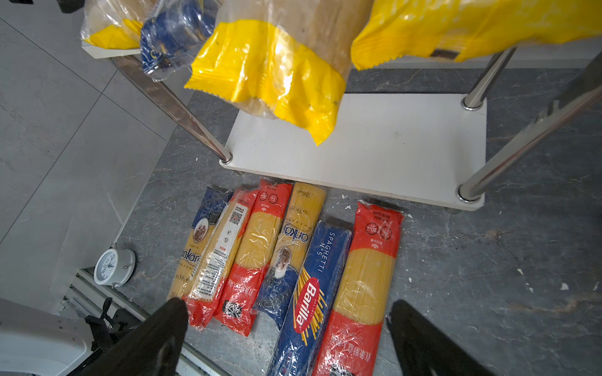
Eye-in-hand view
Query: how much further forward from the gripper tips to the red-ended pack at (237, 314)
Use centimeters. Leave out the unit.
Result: 19.8
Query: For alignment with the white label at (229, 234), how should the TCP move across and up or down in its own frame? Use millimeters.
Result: left by 120, then down by 194
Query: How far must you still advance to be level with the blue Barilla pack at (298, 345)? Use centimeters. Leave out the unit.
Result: 13.2
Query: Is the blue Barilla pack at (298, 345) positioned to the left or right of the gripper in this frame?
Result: right
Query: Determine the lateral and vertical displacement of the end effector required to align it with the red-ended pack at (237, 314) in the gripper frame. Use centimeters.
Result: left by 9.4, then down by 29.5
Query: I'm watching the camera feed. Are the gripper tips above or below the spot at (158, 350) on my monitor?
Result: above
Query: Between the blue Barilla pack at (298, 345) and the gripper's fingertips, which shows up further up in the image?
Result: the gripper's fingertips
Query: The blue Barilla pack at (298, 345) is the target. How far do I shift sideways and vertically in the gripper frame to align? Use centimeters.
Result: right by 1.9, then down by 27.3
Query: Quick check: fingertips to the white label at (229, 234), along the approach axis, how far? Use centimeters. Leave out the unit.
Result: 29.6
